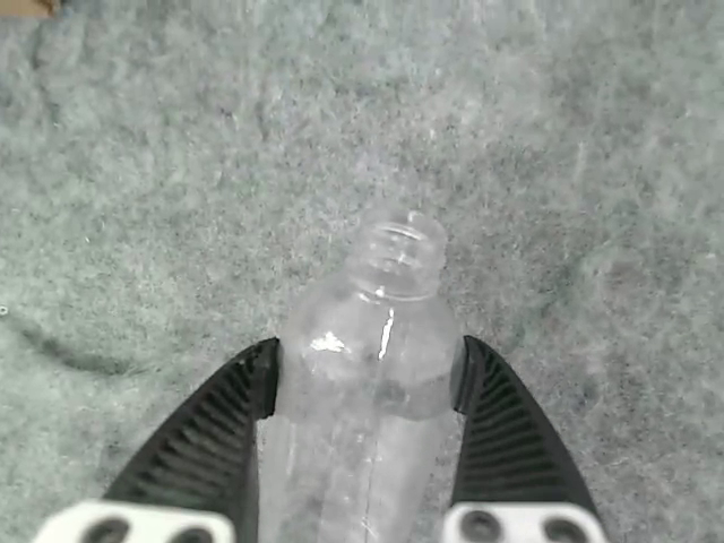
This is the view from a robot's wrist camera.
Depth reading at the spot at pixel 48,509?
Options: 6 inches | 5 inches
6 inches
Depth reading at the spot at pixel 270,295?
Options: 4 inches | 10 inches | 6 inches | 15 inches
6 inches
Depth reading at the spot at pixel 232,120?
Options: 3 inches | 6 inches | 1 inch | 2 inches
6 inches
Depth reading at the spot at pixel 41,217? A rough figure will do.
6 inches
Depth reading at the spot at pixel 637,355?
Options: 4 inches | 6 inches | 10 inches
6 inches
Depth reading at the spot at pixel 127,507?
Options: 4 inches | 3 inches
3 inches
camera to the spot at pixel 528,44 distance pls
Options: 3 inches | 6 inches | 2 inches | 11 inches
6 inches
